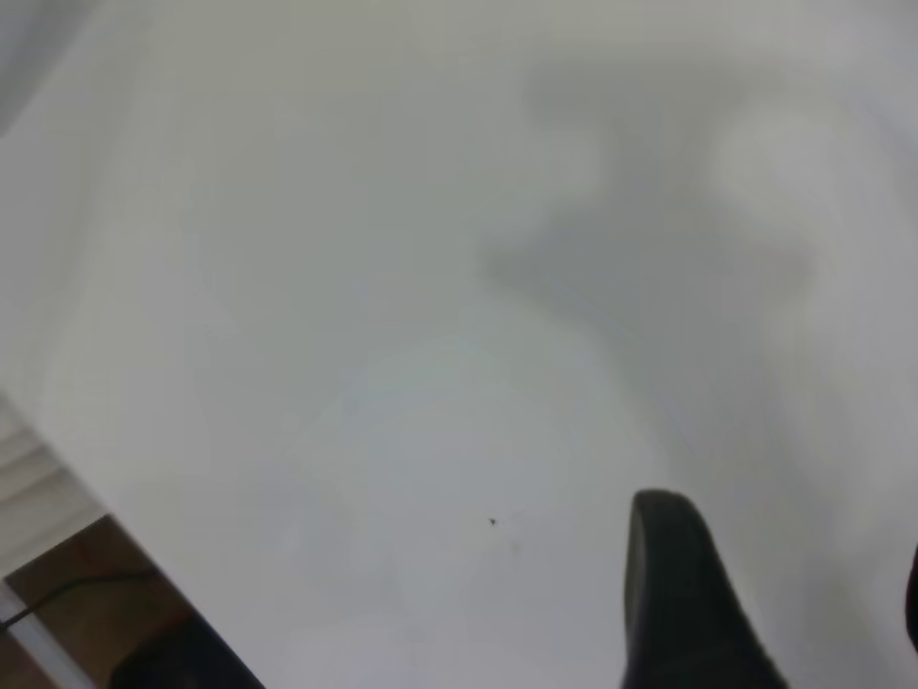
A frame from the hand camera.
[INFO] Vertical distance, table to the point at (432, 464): 0 cm.
